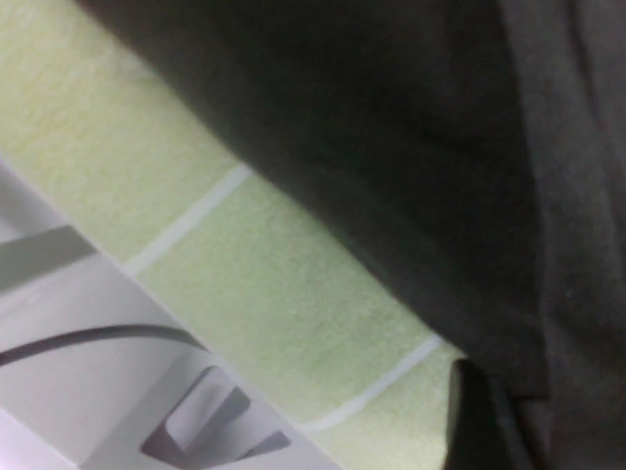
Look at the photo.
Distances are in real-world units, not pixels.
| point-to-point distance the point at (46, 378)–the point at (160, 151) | 21 centimeters |
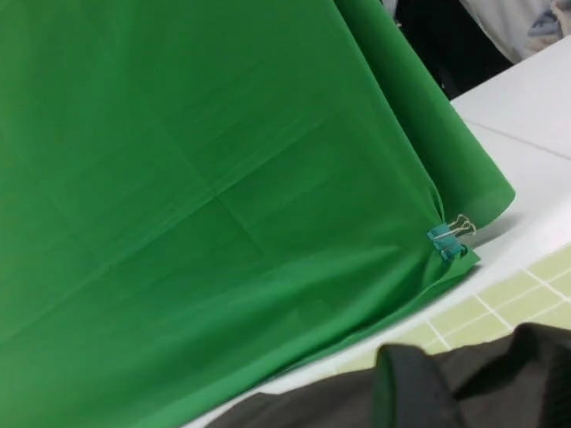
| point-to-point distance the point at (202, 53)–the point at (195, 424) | 37 centimeters |
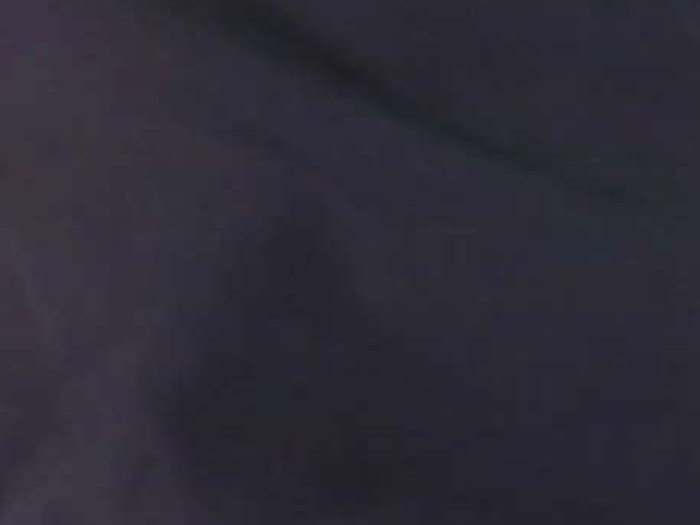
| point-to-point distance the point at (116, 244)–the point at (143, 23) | 5 centimeters |
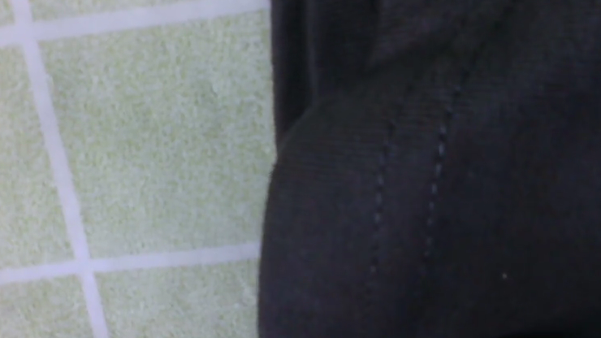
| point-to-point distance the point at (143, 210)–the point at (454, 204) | 5 centimeters |
